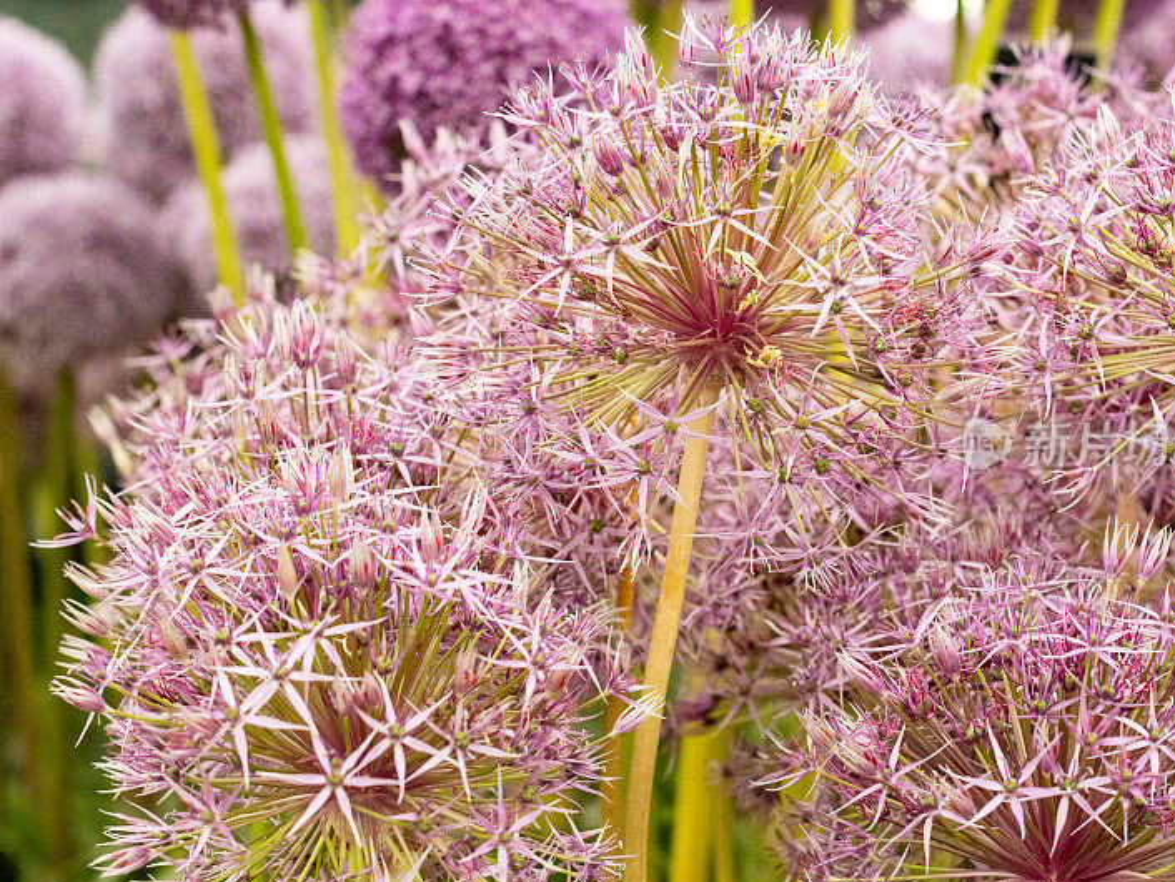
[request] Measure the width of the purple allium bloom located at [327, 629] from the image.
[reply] 20.4 cm
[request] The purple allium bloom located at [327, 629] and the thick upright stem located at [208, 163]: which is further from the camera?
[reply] the thick upright stem
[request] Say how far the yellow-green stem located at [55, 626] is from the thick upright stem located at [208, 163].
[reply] 33.8 cm
